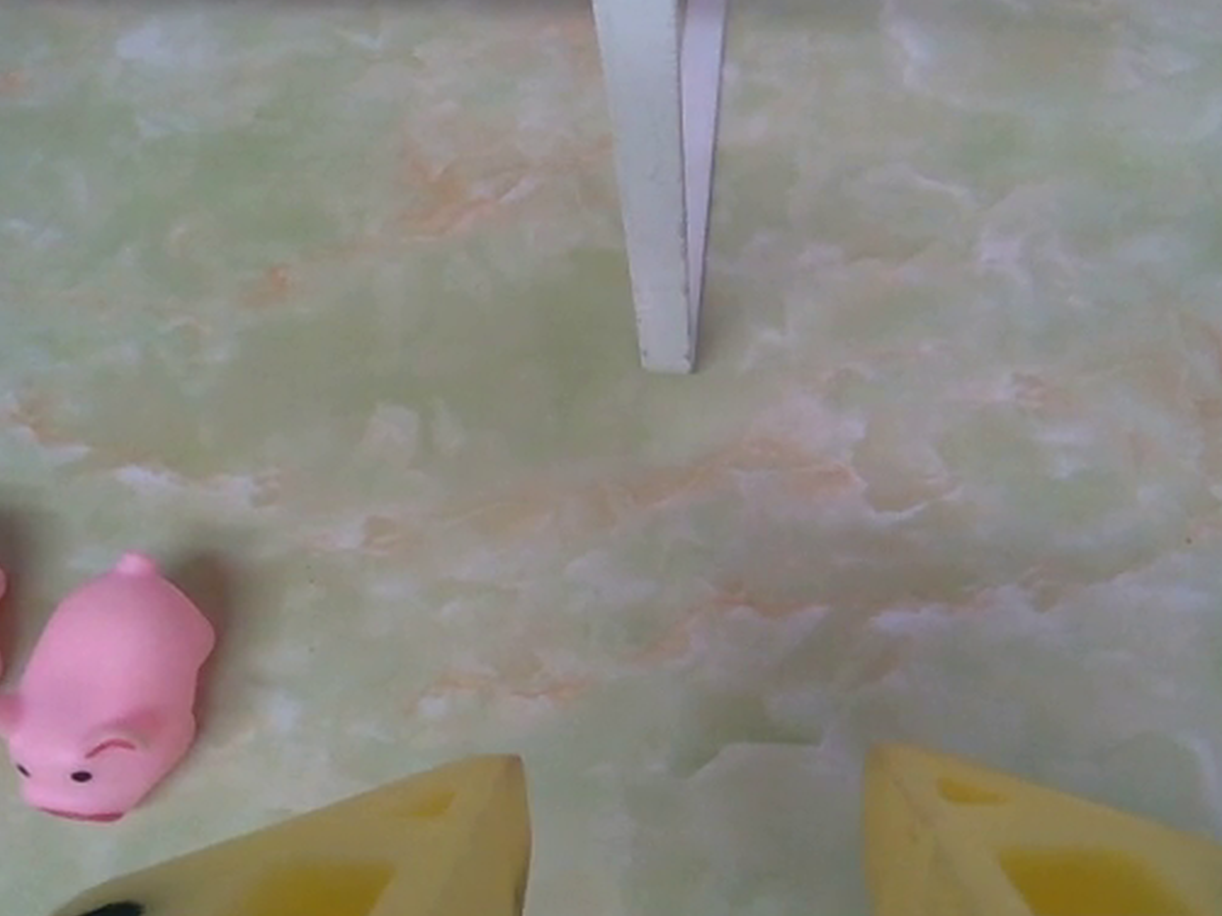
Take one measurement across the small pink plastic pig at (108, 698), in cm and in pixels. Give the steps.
True span ~ 3.5 cm
Opposite edges: (44, 634), (173, 763)
Apparent span = sqrt((173 - 44)**2 + (763 - 634)**2) = 182 px
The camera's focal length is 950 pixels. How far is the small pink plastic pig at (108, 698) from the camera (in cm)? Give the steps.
Distance = focal length * true span / apparent span = 950 * 3.5 / 182 = 18.3 cm
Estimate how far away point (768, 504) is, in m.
0.214
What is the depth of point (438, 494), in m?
0.217
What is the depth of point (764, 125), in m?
0.265
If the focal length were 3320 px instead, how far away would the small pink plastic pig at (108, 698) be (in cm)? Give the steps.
Distance = focal length * true span / apparent span = 3320 * 3.5 / 182 = 63.8 cm
